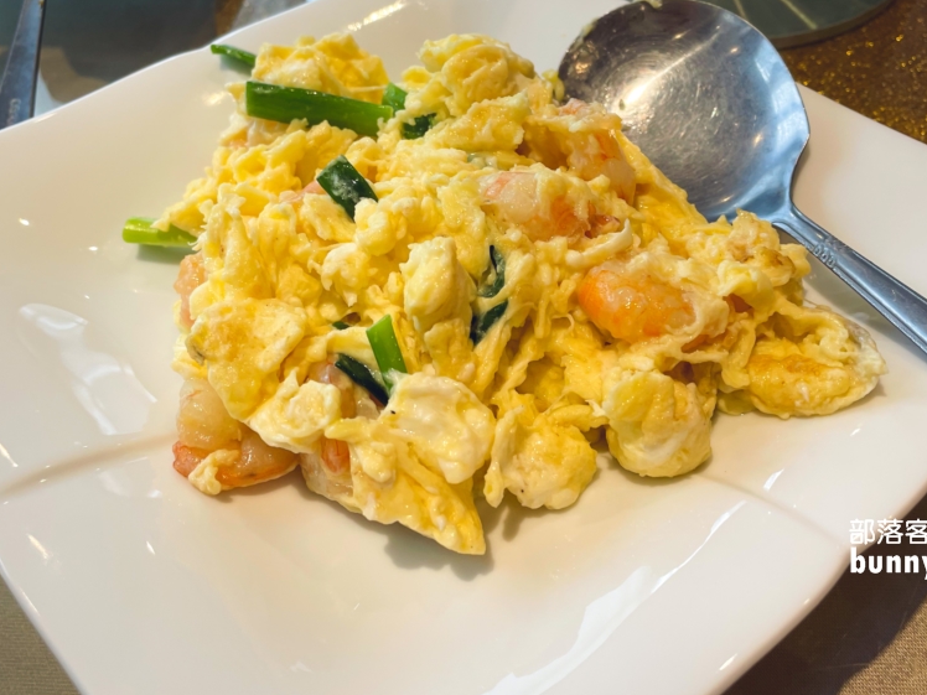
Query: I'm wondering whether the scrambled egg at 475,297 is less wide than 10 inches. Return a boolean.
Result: True
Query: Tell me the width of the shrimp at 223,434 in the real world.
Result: 0.7 inches
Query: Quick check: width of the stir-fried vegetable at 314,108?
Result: 0.3 inches
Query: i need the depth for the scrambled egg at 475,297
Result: 8.9 inches
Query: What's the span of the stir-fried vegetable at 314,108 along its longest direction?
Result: 1.5 inches
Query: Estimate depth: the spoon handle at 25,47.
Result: 12.6 inches
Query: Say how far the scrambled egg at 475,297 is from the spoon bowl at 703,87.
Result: 3.9 inches
